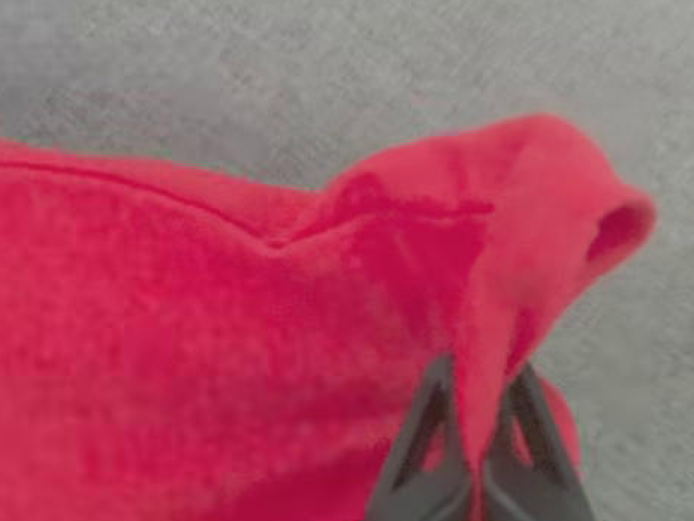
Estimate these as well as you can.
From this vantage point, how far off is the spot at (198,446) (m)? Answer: 0.150 m
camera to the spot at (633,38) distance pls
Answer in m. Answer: 0.209 m
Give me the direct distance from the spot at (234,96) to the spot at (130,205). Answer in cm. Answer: 5.5 cm
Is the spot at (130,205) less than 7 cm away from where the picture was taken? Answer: no
